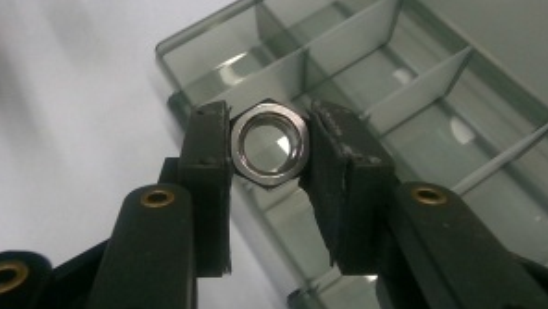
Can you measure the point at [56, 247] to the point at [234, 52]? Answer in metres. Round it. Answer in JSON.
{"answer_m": 0.15}
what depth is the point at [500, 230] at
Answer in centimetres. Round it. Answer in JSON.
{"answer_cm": 20}
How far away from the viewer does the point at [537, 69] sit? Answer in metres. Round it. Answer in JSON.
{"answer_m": 0.24}
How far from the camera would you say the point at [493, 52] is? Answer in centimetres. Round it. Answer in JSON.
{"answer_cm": 25}
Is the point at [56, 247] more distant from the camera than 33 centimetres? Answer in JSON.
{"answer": false}
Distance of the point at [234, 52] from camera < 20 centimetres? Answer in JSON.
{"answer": false}
